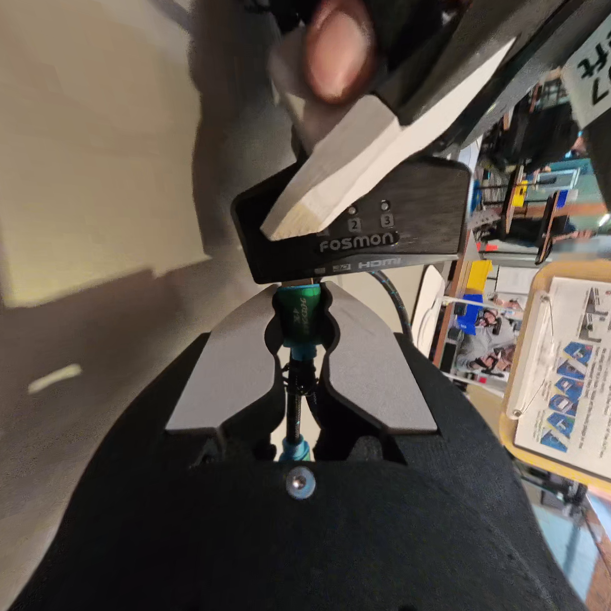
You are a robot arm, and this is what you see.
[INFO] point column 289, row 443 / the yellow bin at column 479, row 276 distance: 200.7 cm
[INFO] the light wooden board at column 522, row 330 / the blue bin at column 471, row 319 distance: 142.5 cm
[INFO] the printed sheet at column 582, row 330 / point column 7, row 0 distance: 62.2 cm
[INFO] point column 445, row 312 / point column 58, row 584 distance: 186.9 cm
